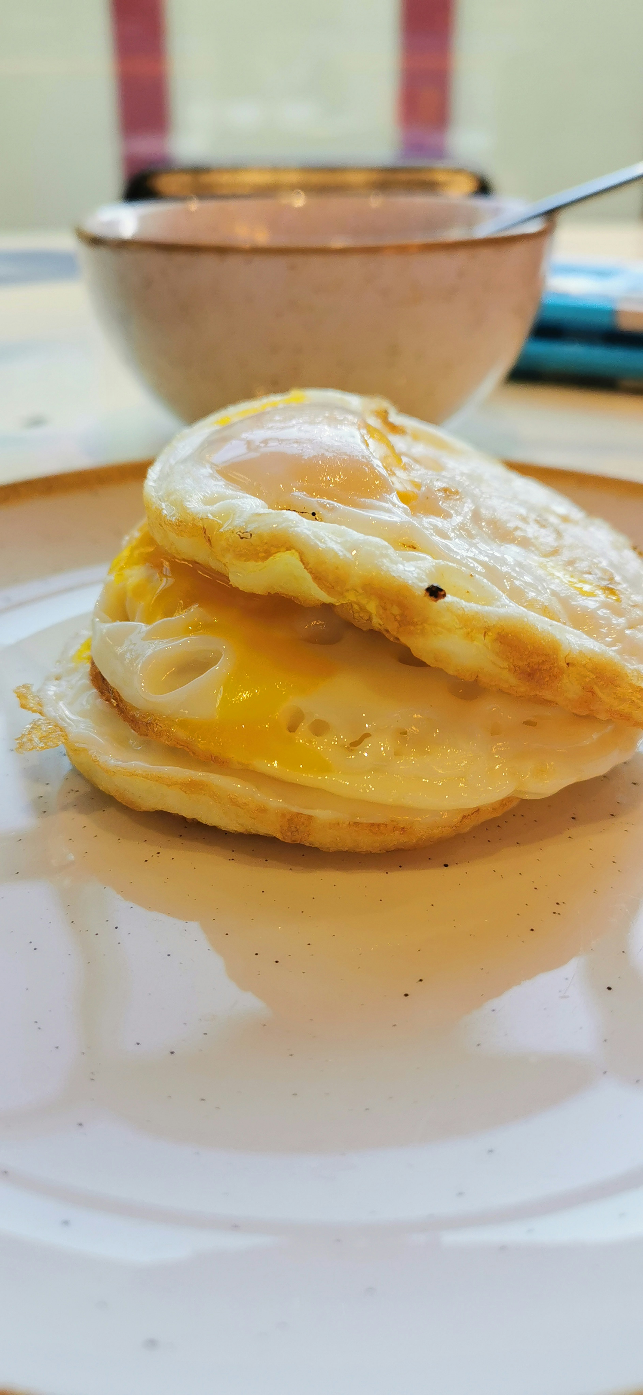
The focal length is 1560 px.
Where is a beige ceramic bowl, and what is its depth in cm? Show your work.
Location: (313, 297)
Endpoints: (91, 289), (534, 302)
Size in pixels = √((534 - 91)² + (302 - 289)²) = 443 px
Real size ≈ 12.5 cm
Distance = focal length · real size / size in pixels = 1560 · 12.5 / 443 = 44.0 cm
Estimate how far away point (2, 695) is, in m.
0.330
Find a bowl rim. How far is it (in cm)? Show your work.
Location: (300, 249)
Endpoints: (74, 232), (547, 236)
Size in pixels = √((547 - 74)² + (236 - 232)²) = 473 px
Real size ≈ 12.7 cm
Distance = focal length · real size / size in pixels = 1560 · 12.7 / 473 = 41.9 cm
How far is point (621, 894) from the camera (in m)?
0.278
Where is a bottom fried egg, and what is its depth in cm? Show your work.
Location: (218, 784)
Endpoints: (21, 705), (507, 809)
Size in pixels = √((507 - 21)² + (809 - 705)²) = 497 px
Real size ≈ 9.1 cm
Distance = focal length · real size / size in pixels = 1560 · 9.1 / 497 = 28.6 cm
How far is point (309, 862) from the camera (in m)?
0.287
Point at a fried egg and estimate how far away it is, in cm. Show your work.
Location: (321, 695)
Endpoints: (95, 624), (601, 770)
Size in pixels = √((601 - 95)² + (770 - 624)²) = 527 px
Real size ≈ 9.9 cm
Distance = focal length · real size / size in pixels = 1560 · 9.9 / 527 = 29.3 cm
